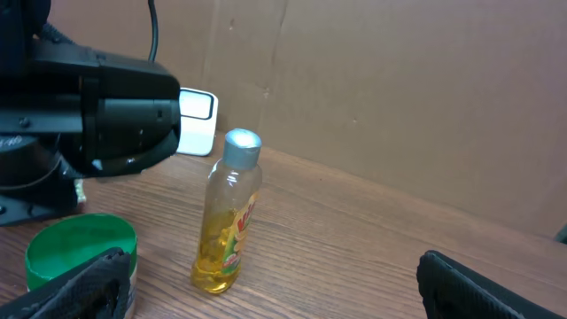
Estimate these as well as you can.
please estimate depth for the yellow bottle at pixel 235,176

240 mm.

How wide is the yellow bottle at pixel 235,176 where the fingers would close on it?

41 mm.

